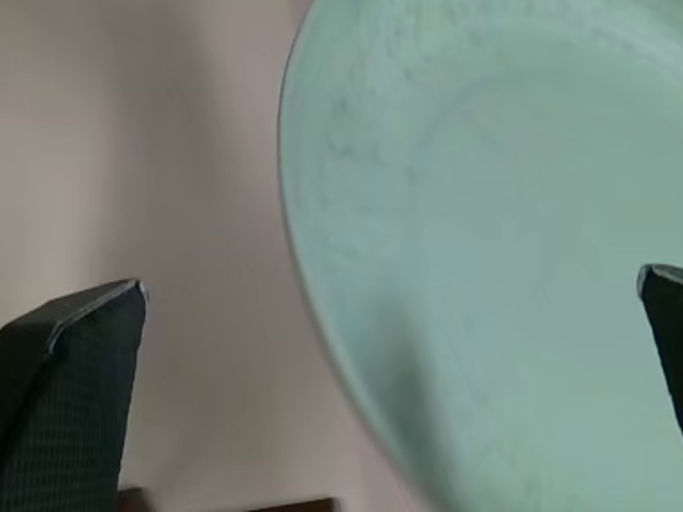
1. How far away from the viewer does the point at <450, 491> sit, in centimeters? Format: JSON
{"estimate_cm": 13.6}
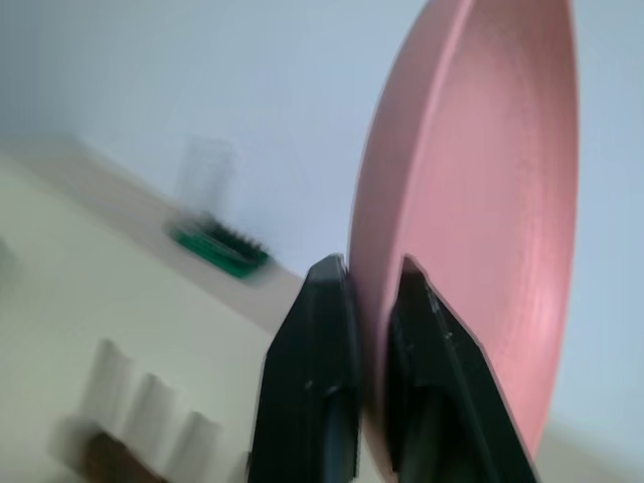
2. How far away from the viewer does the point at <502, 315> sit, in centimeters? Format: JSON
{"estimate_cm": 19.1}
